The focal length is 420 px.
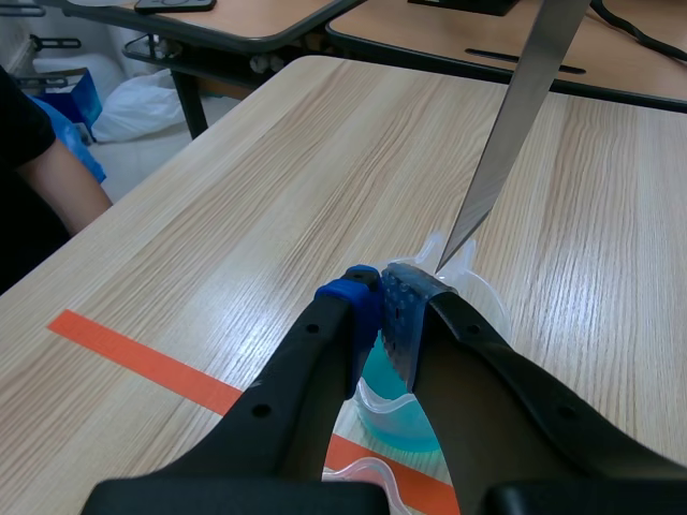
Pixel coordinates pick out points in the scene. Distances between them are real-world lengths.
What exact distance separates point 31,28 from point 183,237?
2.343m

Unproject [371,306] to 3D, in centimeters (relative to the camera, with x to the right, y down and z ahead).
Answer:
(0.7, 1.1, 11.6)

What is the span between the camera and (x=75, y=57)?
2037mm

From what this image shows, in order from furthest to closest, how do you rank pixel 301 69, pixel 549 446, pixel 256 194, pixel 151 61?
pixel 151 61 → pixel 301 69 → pixel 256 194 → pixel 549 446

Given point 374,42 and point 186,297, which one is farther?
point 374,42

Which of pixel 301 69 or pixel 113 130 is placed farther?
pixel 113 130

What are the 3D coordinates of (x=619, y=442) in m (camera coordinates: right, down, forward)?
(0.040, 0.026, 0.061)

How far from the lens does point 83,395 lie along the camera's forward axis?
29.2cm

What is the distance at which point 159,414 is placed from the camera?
0.924 feet

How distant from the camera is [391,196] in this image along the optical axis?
427mm

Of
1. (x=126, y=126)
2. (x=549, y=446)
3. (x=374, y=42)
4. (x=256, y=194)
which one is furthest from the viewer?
(x=126, y=126)

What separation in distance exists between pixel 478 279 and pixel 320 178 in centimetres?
25.9

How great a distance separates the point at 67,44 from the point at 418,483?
2.600 metres

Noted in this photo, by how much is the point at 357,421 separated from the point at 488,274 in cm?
16.7

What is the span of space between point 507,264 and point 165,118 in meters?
1.907

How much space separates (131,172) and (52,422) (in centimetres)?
170.9

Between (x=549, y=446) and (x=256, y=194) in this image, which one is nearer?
(x=549, y=446)

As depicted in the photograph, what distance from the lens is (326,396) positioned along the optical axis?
0.290 ft

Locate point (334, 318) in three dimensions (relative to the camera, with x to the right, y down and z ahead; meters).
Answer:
(-0.003, 0.012, 0.096)

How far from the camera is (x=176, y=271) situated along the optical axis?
14.47 inches

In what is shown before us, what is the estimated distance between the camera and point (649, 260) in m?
0.360

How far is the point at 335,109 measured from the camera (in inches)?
21.64

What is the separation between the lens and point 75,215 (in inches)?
21.57
